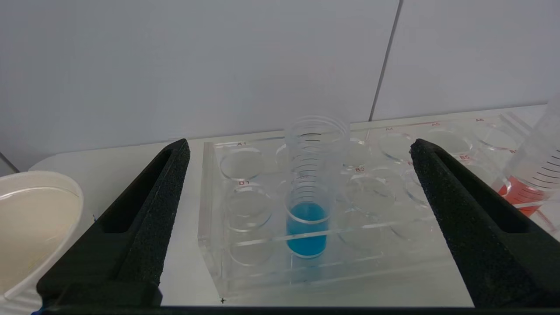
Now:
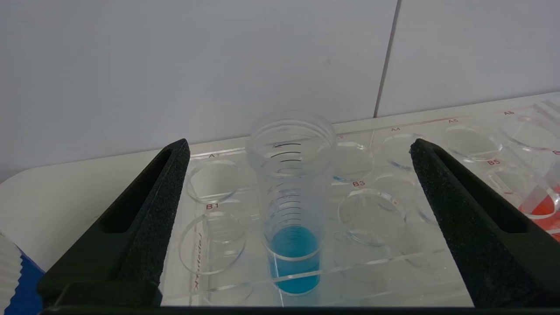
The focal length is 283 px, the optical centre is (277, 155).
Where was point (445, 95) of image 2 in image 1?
[428, 102]
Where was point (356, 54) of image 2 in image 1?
[358, 64]
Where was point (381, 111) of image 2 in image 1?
[376, 115]
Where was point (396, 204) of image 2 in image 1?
[388, 188]
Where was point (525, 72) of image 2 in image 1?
[493, 87]
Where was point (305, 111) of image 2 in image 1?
[311, 111]
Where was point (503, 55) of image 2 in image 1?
[476, 72]
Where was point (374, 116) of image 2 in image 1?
[370, 119]
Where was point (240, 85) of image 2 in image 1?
[259, 86]
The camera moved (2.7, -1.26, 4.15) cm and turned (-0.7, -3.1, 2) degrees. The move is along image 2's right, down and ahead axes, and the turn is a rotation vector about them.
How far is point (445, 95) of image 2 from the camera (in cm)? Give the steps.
Same point in image 1: (428, 102)
Lens distortion: small
With the camera's turn undone = (428, 102) rotated by (0.7, 3.1, -2) degrees = (447, 91)
Parallax in y = 91 - 95 = -4 px, too small to triangulate
Estimated depth ~ 28.7 cm
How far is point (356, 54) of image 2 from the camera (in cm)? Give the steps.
Same point in image 1: (358, 64)
Lens distortion: small
With the camera's turn undone = (358, 64) rotated by (0.7, 3.1, -2) degrees = (372, 55)
Parallax in x = 372 - 356 = 16 px
Pixels from centre = 372 - 277 = 95 px
Depth = (focal length * move right - pixels from centre * move ahead) / parallax = (283 * 2.7 - 95 * 4.15) / 16 = (764.1 - 394.25) / 16 = 369.85 / 16 = 23.1 cm
